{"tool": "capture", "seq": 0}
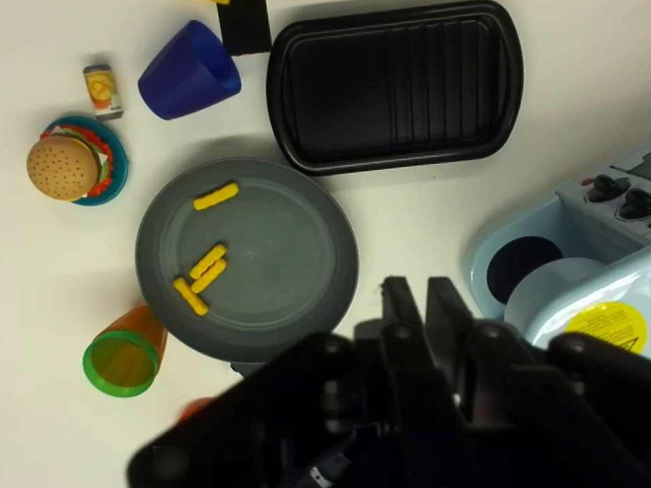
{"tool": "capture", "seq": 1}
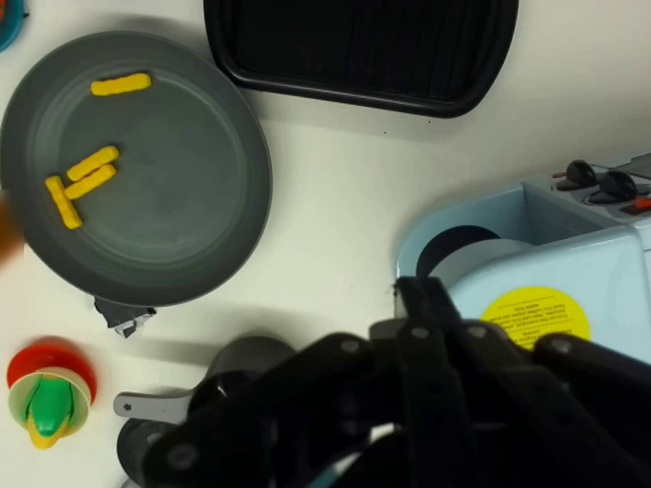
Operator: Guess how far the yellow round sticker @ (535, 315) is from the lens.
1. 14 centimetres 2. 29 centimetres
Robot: 2.
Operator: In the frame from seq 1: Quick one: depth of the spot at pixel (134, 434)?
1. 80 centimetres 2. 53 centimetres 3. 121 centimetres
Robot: 2.
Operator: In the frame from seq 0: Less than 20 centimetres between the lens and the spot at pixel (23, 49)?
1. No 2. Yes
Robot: 1.
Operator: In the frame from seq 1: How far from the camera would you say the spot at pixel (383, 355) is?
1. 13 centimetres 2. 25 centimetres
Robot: 1.
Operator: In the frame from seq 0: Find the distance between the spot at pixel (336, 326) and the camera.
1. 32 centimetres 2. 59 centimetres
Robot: 2.
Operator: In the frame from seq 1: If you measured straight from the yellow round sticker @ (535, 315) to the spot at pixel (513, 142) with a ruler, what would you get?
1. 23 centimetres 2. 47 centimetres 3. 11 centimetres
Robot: 1.
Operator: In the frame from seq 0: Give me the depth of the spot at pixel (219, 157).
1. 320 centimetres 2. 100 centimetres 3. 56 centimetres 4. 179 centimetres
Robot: 3.
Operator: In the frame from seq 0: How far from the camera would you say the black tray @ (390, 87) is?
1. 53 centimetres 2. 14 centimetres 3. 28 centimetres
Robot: 1.
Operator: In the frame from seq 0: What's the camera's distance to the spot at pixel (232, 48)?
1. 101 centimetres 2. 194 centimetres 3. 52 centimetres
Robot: 3.
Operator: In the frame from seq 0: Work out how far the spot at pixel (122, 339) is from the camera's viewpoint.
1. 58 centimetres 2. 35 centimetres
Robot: 1.
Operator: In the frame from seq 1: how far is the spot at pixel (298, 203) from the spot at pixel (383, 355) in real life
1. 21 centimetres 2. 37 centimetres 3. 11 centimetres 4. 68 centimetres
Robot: 2.
